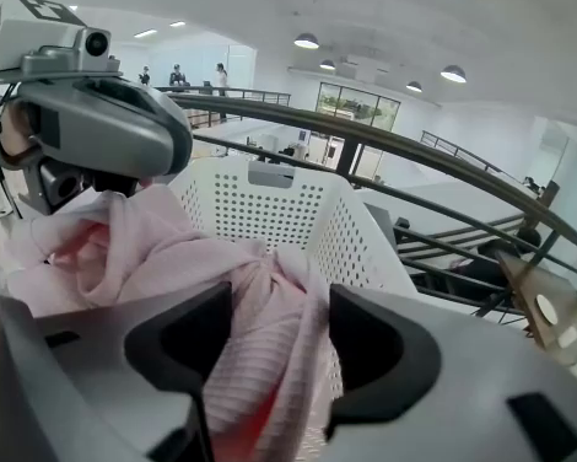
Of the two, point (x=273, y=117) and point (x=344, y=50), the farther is point (x=344, y=50).
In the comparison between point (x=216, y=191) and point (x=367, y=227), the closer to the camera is point (x=367, y=227).
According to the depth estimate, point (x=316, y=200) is 325 millimetres from the camera.
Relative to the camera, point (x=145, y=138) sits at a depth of 59 millimetres.
